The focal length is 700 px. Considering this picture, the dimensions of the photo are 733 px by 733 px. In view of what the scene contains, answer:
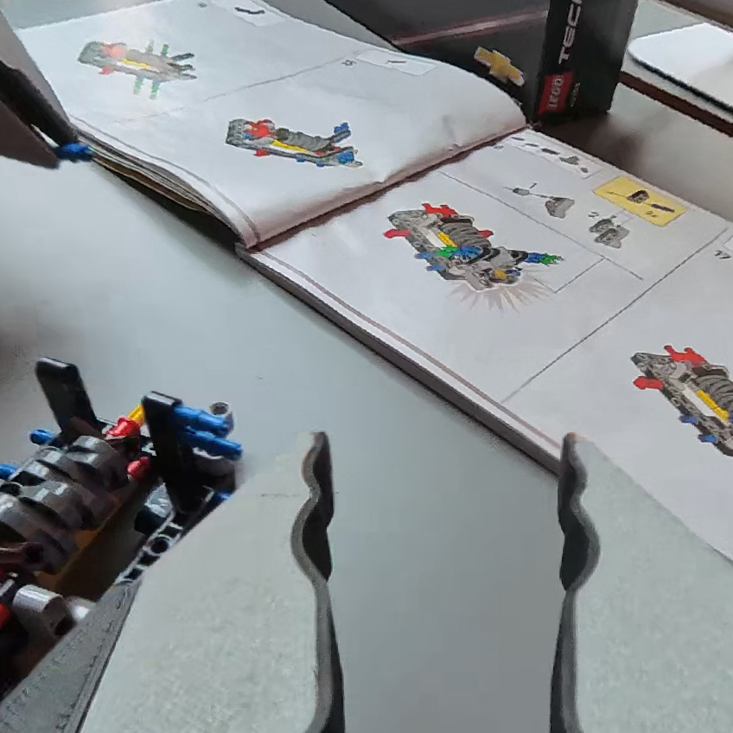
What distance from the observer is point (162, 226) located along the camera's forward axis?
1.094 feet

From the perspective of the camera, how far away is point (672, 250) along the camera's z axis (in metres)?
0.32

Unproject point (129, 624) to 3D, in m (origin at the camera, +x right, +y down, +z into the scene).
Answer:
(-0.029, 0.033, 0.086)

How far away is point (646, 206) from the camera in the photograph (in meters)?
0.35

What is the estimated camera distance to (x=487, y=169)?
0.38m

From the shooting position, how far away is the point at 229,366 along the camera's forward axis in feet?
0.87

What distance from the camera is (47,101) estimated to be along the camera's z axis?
0.27m

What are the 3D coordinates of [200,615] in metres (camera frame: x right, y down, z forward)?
(-0.021, 0.032, 0.086)

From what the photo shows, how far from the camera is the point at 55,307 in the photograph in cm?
28.9

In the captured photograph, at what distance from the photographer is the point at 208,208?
31.8cm

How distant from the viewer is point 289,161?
0.36m
